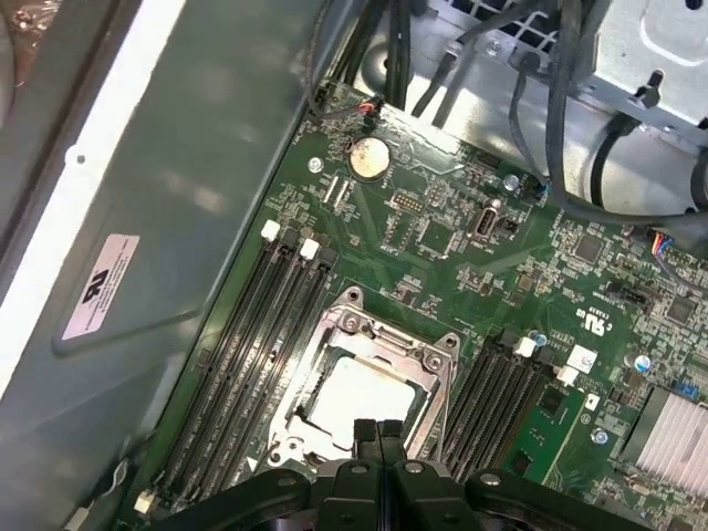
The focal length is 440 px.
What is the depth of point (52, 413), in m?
0.12
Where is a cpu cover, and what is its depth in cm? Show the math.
Pixel: (387, 344)
Opposite edges: (298, 369), (431, 430)
Size in the image = √((431 − 298)² + (430 − 369)²) = 146 px
True size ≈ 7.5 cm
Depth = focal length × true size ÷ size in the image = 440 × 7.5 ÷ 146 = 22.6 cm
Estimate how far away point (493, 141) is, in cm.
23.8
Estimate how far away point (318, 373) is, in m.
0.22
